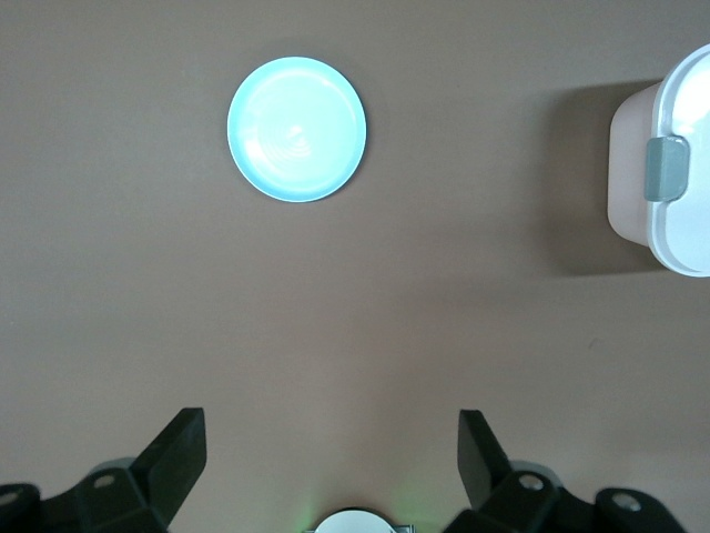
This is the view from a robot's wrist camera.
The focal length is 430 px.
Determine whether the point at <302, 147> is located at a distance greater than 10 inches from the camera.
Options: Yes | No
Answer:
Yes
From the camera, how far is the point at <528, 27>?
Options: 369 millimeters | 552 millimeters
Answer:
552 millimeters
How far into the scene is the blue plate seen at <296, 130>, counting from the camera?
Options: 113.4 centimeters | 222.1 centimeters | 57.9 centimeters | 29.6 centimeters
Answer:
57.9 centimeters
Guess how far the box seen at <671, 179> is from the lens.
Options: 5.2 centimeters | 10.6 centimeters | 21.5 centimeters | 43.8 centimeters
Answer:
43.8 centimeters
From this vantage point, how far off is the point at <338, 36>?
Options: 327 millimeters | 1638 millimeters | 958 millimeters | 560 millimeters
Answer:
560 millimeters
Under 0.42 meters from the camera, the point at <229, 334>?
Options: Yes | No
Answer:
No
